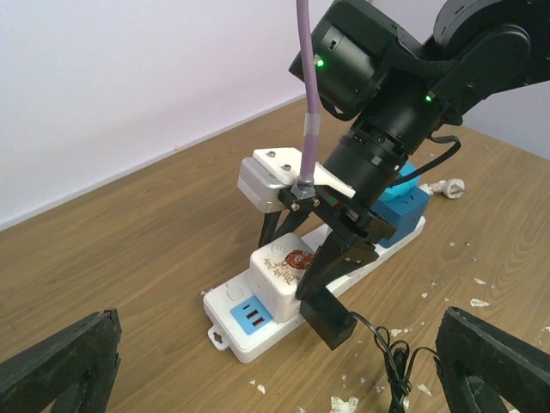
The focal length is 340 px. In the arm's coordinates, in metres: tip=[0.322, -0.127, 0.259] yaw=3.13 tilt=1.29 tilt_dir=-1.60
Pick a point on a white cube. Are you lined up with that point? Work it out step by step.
White cube: pixel (279, 264)
Spot straight below the gripper: below the picture
Gap right in the picture ≈ 0.011 m
Gap up in the picture ≈ 0.150 m
Picture right, in the arm's axes = (cos(yaw), sin(yaw)) = (cos(3.13), sin(3.13)) = (-1.000, 0.012)
Picture up, in the arm's axes = (-sin(yaw), cos(yaw)) = (-0.012, -1.000)
Move = gap right * picture right + gap up * picture up = 0.011 * (-1.000, 0.012) + 0.150 * (-0.012, -1.000) = (-0.013, -0.150) m
Goal = tip + move = (0.322, -0.127) + (-0.013, -0.150) = (0.309, -0.277) m
Distance to move = sqrt((-0.013)^2 + (-0.150)^2) = 0.151 m
Lined up (within 0.02 m)? 0.151 >= 0.02, so no
